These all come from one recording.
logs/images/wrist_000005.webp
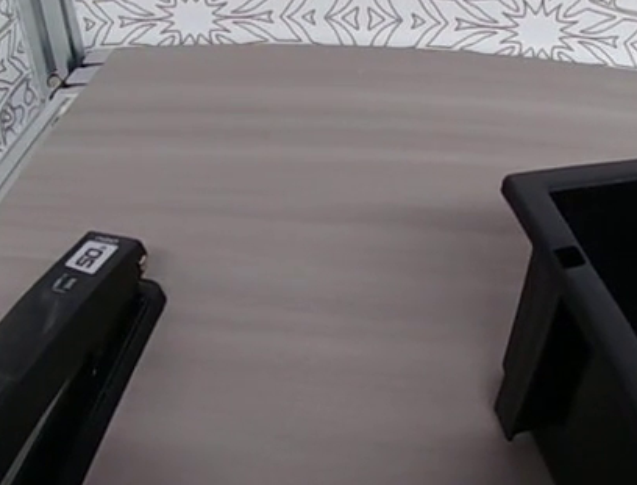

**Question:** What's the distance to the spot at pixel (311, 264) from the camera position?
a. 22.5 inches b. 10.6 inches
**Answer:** b

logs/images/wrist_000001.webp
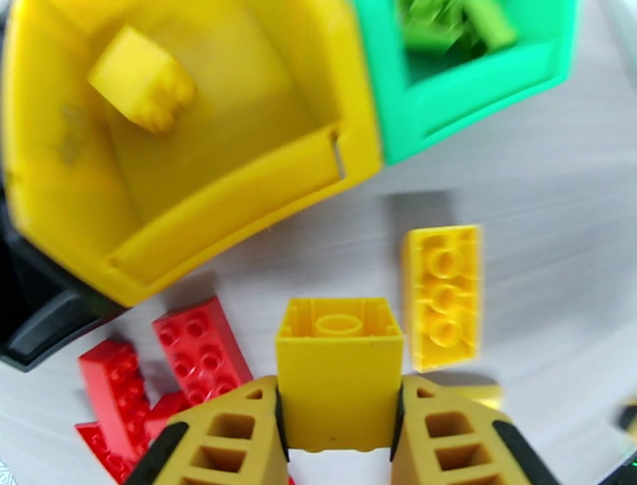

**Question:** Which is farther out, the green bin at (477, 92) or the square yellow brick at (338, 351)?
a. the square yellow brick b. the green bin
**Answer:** b

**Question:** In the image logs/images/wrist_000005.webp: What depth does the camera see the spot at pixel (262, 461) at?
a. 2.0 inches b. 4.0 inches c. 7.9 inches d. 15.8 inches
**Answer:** c

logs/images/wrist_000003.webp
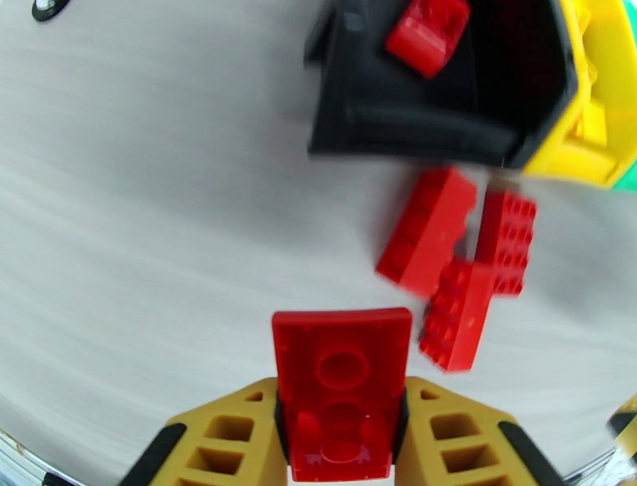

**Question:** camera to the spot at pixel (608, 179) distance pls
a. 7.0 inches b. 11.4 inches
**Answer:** a

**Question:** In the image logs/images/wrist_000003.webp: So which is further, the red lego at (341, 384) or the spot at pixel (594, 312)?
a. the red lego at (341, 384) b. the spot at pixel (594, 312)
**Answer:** b

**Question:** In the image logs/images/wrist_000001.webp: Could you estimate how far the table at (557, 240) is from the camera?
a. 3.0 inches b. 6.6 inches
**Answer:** b

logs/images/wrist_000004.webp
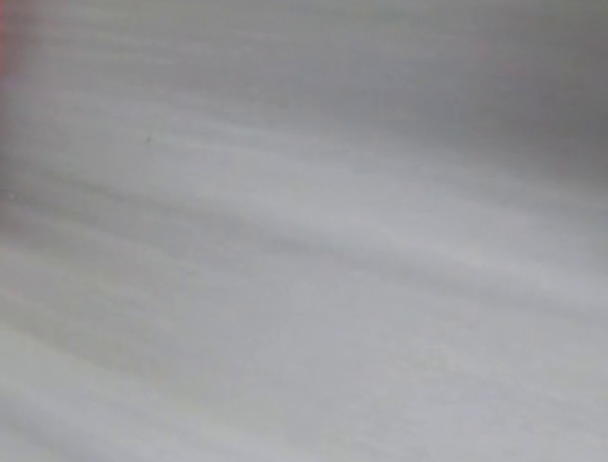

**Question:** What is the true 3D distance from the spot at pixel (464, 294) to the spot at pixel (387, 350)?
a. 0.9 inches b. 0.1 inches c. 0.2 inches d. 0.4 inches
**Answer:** a

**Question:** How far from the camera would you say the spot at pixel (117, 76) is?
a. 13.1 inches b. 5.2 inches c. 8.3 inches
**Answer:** c

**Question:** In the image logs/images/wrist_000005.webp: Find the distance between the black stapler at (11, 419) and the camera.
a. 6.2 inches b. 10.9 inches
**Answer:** a

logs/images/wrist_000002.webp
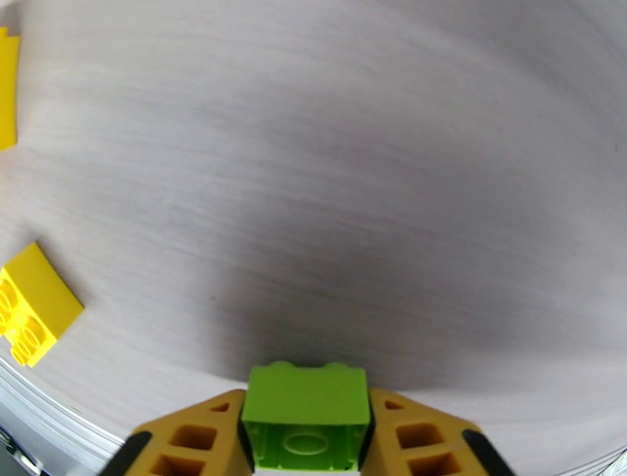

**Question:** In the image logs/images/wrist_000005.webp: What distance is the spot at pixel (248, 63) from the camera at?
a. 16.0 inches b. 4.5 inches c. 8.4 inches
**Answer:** a

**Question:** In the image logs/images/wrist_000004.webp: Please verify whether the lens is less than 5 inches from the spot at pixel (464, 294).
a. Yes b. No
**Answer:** b

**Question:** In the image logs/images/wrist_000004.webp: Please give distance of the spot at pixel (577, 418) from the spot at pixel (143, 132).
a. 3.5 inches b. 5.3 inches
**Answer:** b

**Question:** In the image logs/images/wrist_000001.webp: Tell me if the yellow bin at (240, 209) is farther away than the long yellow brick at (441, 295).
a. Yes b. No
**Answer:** b

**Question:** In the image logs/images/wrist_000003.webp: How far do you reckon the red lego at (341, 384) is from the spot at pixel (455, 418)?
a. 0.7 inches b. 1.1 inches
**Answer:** b

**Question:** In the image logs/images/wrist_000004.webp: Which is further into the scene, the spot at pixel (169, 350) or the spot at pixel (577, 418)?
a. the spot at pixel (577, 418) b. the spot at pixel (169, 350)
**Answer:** b

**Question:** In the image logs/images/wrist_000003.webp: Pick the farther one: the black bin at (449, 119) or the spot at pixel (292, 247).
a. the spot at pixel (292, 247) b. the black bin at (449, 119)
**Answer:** a

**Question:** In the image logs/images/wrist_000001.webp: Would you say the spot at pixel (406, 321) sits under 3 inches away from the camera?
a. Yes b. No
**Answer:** b

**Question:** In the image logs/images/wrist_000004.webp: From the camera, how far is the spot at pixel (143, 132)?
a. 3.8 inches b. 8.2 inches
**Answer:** b

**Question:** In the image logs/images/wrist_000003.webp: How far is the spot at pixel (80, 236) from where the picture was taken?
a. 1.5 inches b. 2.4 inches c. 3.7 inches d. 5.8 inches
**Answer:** d

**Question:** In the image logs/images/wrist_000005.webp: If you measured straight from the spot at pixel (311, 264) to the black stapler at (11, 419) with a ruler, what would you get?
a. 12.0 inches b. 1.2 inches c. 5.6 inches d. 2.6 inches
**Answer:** c

